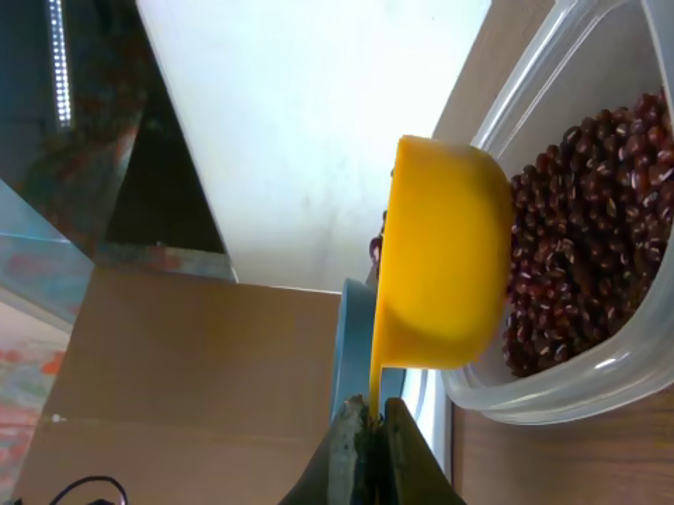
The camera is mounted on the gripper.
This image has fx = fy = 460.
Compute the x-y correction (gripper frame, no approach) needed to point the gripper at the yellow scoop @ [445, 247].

Move 1.5 cm to the right and 2.9 cm up.

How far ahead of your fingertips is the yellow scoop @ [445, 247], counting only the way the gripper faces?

About 2.2 cm, forward only.

